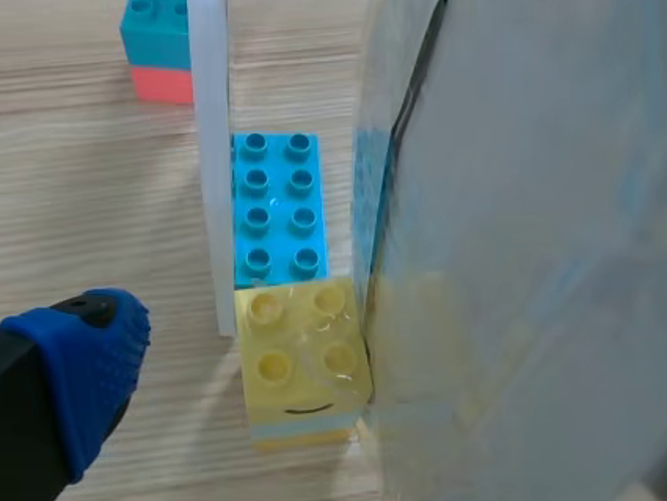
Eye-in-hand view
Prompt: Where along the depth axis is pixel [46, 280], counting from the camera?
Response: About 222 mm

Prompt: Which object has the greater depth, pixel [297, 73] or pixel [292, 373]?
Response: Pixel [297, 73]

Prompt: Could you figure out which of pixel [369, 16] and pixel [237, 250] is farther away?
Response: Pixel [369, 16]

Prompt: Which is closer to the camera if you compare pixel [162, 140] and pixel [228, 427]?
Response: Pixel [228, 427]

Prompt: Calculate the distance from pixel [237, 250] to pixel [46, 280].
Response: About 88 mm

